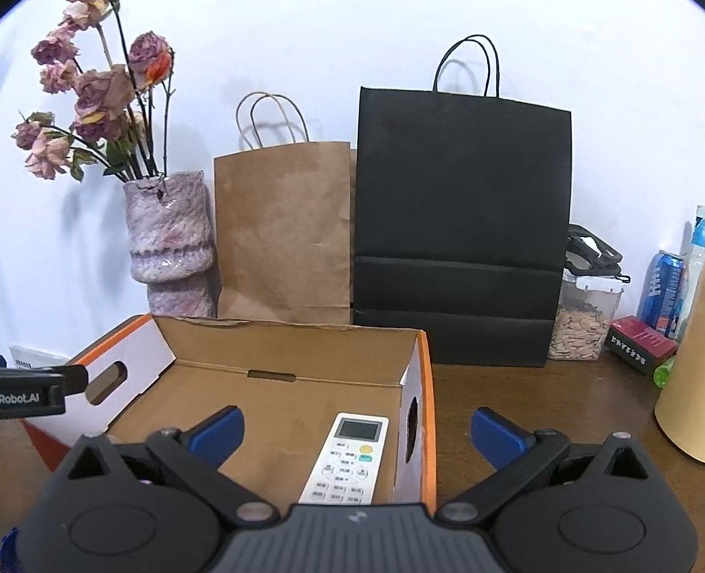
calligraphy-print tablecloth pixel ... Not in the image
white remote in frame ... Yes
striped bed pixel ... No striped bed in view
